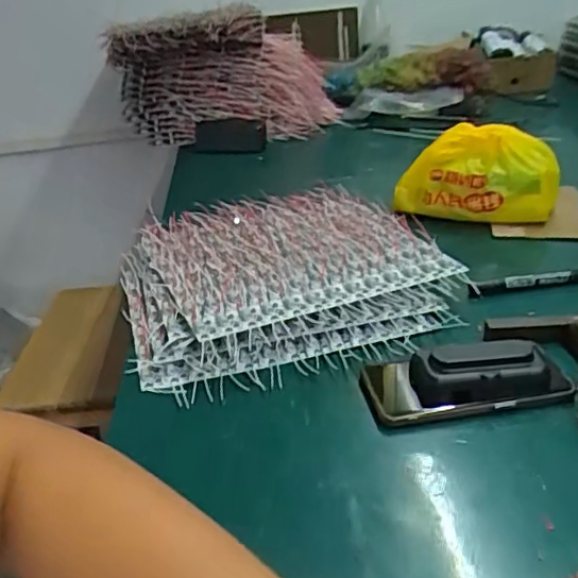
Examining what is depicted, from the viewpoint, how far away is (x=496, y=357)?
48.7 centimetres

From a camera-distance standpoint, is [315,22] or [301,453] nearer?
[301,453]

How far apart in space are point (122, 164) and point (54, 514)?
3.624 ft

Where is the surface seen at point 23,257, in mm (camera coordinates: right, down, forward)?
(-657, -78, 1506)

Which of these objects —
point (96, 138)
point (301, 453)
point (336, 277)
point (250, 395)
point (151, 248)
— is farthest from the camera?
point (96, 138)

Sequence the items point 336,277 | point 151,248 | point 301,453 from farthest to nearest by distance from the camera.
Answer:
point 151,248, point 336,277, point 301,453

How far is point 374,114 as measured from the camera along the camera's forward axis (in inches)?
45.56

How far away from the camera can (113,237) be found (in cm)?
144.9

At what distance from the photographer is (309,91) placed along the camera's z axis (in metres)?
1.17

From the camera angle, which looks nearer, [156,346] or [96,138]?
[156,346]

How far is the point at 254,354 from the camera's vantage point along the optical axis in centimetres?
55.7

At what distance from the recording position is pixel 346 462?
1.439 ft

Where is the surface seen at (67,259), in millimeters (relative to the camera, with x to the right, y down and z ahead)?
(-546, -72, 1498)

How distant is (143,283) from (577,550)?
491 millimetres

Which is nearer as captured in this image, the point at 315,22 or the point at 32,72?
the point at 32,72

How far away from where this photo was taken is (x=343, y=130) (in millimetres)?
1172

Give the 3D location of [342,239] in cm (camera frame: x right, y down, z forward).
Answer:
(6.1, -5.6, 68.9)

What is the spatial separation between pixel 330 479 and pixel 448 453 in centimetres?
9.1

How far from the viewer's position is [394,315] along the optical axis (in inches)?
23.11

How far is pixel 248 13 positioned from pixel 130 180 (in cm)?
44.2

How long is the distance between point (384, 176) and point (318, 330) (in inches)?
23.68

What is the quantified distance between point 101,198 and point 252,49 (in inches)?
20.49

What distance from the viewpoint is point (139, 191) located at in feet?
4.41
